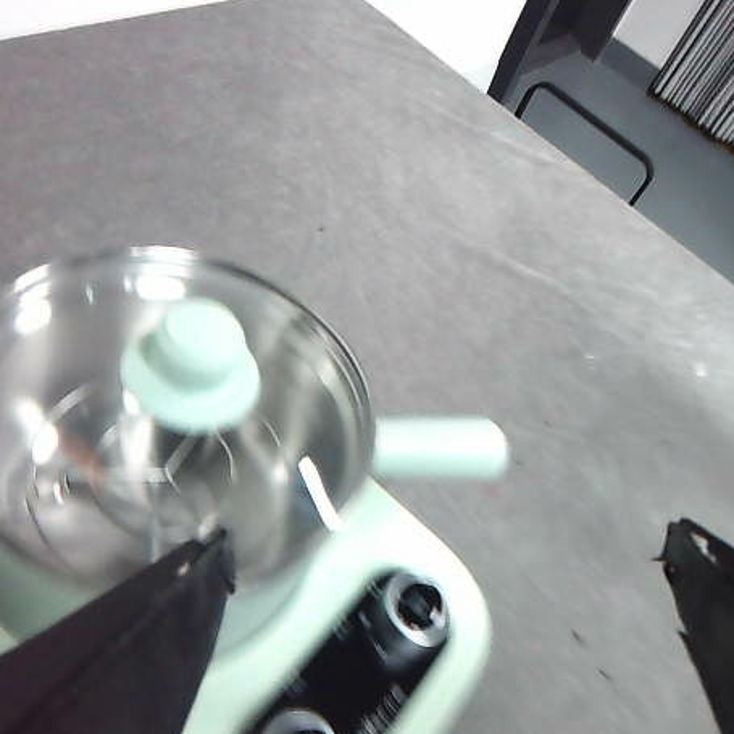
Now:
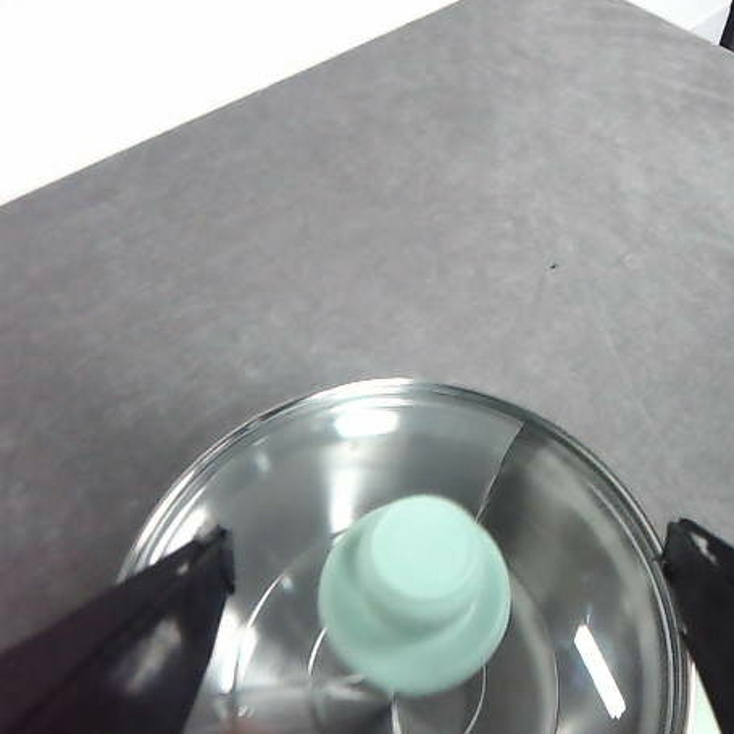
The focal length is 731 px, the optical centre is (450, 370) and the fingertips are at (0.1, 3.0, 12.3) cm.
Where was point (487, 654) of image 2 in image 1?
[240, 416]
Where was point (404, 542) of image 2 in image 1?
[192, 328]
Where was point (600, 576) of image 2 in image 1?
[328, 421]
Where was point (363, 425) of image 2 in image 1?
[158, 290]
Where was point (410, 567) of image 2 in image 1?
[195, 341]
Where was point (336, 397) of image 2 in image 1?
[143, 256]
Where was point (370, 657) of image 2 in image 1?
[160, 403]
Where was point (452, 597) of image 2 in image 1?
[222, 363]
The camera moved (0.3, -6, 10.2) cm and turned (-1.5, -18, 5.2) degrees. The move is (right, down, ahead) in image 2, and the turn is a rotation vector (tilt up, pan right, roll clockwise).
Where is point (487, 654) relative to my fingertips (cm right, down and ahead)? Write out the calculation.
Match in image 1: (240, 416)
Lens distortion: small
With the camera's turn undone = (240, 416) rotated by (1.5, 18, -5.2) degrees = (479, 403)
Disparity in y = 403 - 654 = -251 px
Pixels from centre = 403 - 370 = 33 px
Depth = (focal length · move down - pixels from centre · move ahead) / disparity = (731 · (-6) - 33 · 10.2) / (-251) = (-4386 - 336.6) / (-251) = -4722.6 / (-251) = 18.8 cm
Right of the camera = (x - centre x) · depth / focal length = (487 - 450) · 18.8 / 731 = 1.0 cm
Down from the camera = (y - centre y) · depth / focal length = (654 - 370) · 18.8 / 731 = 7.3 cm
Offset = (right, down, depth) - fingertips = (1.0, 7.3, 18.8) - (0.1, 3.0, 12.3) = (0.9, 4.3, 6.5) cm
Is that point where the fingertips would close? no
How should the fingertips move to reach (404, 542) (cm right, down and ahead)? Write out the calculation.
Match in image 1: (192, 328)
Lens distortion: small
With the camera's turn undone = (192, 328) rotated by (1.5, 18, -5.2) degrees = (428, 324)
Disparity in y = 324 - 542 = -218 px
Pixels from centre = 324 - 370 = -46 px
Depth = (focal length · move down - pixels from centre · move ahead) / disparity = (731 · (-6) - (-46) · 10.2) / (-218) = (-4386 - (-469.2)) / (-218) = -3916.8 / (-218) = 18.0 cm
Right of the camera = (x - centre x) · depth / focal length = (404 - 450) · 18.0 / 731 = -1.1 cm
Down from the camera = (y - centre y) · depth / focal length = (542 - 370) · 18.0 / 731 = 4.2 cm
Offset = (right, down, depth) - fingertips = (-1.1, 4.2, 18.0) - (0.1, 3.0, 12.3) = (-1.2, 1.2, 5.7) cm
Is that point where the fingertips would close? no
